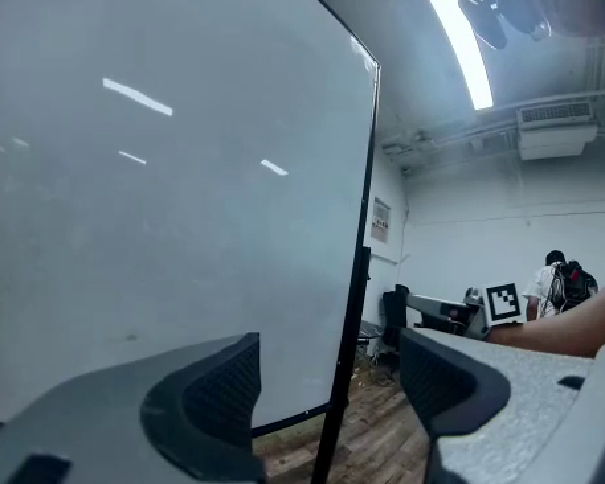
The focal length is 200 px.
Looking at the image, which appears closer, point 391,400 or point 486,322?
point 486,322

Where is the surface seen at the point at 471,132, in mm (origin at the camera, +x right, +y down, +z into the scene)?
(2230, -1477, 1899)

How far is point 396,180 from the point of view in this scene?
9.985ft

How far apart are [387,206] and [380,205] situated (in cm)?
19.2

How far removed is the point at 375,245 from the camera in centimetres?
262.5

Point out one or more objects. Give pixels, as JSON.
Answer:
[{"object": "post", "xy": [346, 364]}]

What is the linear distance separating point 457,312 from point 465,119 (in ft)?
9.53

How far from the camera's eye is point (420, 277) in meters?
2.76

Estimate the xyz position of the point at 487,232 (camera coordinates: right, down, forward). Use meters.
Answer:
(2.543, -0.122, 2.081)

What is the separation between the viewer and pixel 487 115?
162.2 centimetres

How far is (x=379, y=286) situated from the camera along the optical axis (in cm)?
276.1

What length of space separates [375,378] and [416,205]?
274.3 cm

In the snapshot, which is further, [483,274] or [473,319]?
[483,274]

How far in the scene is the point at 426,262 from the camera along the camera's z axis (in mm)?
2724

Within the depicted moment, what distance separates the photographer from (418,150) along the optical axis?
8.573 ft

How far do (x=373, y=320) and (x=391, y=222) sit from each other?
151.7cm

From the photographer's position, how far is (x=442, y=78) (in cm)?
152.8

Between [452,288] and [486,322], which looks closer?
[486,322]
